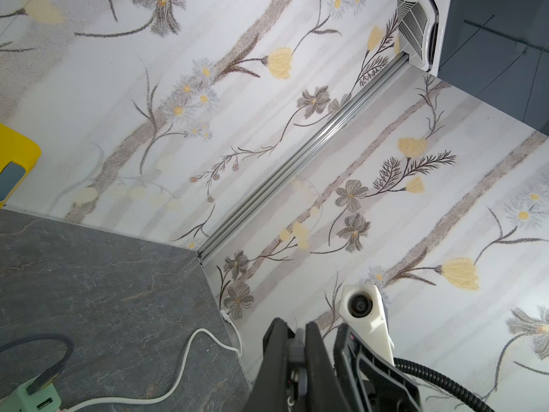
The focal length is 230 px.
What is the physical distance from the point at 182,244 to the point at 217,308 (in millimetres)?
240

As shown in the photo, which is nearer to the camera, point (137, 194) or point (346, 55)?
point (137, 194)

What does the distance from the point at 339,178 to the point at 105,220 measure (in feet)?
2.136

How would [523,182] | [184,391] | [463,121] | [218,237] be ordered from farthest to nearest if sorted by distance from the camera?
[218,237], [463,121], [523,182], [184,391]

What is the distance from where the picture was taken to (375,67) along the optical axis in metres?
0.763

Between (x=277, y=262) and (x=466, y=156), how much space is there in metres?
0.619

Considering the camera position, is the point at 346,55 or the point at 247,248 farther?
the point at 247,248

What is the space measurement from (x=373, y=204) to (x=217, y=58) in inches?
21.00

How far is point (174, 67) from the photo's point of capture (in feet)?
1.565

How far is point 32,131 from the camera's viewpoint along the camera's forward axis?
0.430 meters

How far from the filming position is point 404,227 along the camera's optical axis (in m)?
0.606

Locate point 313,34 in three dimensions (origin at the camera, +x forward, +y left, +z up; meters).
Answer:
(0.572, -0.100, 0.408)

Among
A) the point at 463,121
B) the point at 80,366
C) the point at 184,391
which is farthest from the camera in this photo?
the point at 463,121

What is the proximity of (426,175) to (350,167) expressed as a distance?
216 mm

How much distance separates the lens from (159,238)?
0.739 m

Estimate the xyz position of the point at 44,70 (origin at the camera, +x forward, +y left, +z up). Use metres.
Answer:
(0.391, 0.356, 0.198)

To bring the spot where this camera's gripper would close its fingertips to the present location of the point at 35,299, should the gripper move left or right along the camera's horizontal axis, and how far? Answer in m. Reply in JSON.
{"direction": "left", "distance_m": 0.372}

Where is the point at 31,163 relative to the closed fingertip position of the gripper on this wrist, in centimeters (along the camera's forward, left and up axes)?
(25.7, 34.6, 10.5)

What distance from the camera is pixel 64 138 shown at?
18.07 inches

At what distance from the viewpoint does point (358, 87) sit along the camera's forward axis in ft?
2.575

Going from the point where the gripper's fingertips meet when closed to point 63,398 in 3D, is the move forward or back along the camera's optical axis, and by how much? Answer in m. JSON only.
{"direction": "forward", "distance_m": 0.242}

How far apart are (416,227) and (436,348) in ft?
0.889

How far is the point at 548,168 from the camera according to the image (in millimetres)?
497

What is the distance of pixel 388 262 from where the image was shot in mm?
601

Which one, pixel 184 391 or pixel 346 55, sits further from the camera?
pixel 346 55

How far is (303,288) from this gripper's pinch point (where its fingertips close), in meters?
0.630

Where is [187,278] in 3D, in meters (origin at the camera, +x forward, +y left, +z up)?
(0.696, 0.250, -0.198)
